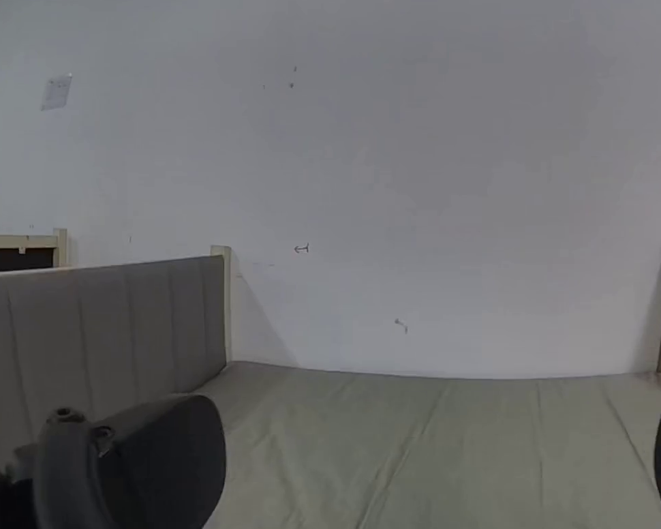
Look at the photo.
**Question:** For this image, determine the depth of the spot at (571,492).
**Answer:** 53.1 centimetres

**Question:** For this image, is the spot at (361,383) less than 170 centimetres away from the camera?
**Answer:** Yes

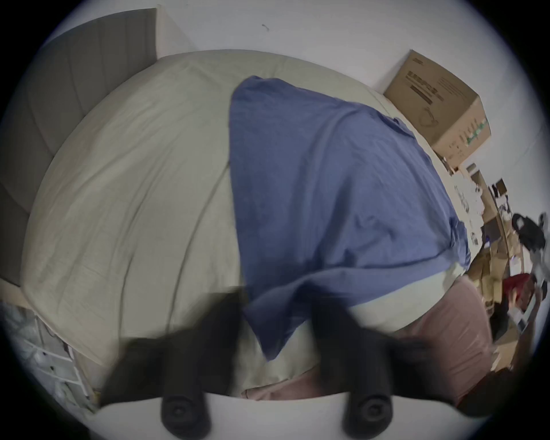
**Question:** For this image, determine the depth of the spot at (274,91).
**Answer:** 27.0 centimetres

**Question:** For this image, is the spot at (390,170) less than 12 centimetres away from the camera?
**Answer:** No

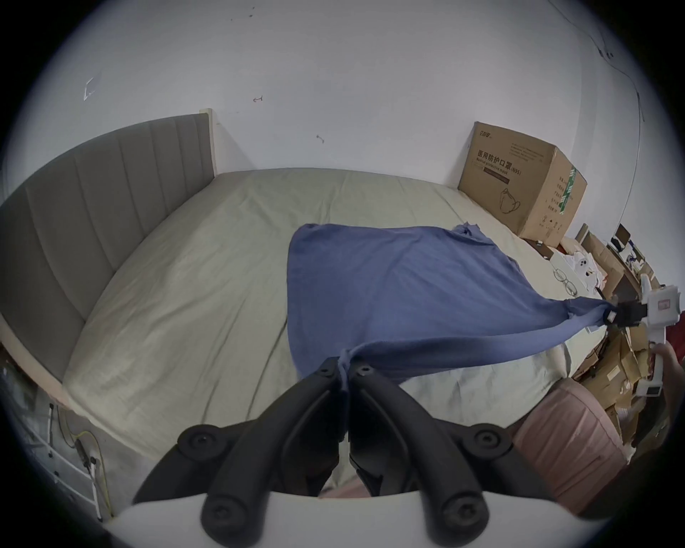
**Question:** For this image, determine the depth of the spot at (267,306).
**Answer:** 31.1 centimetres

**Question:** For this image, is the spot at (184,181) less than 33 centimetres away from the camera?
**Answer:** No

